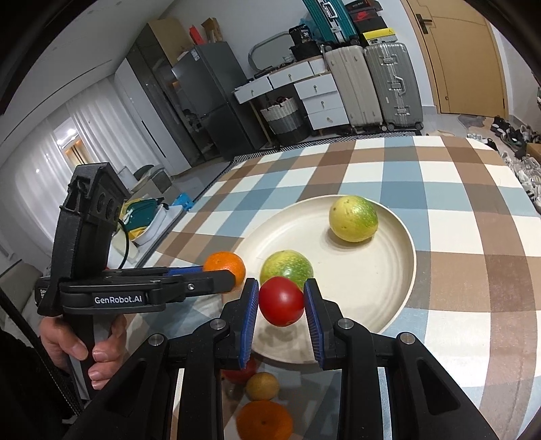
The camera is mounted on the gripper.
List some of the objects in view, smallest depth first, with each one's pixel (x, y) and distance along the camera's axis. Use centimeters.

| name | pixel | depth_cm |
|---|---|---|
| yellow-green citrus fruit | [262, 386] | 12.7 |
| yellow-green citrus fruit | [291, 265] | 17.1 |
| round cream plate | [371, 281] | 17.7 |
| yellow-green citrus fruit | [353, 219] | 19.1 |
| silver suitcase | [350, 72] | 116.3 |
| gray refrigerator | [208, 74] | 155.5 |
| laundry basket | [284, 118] | 172.9 |

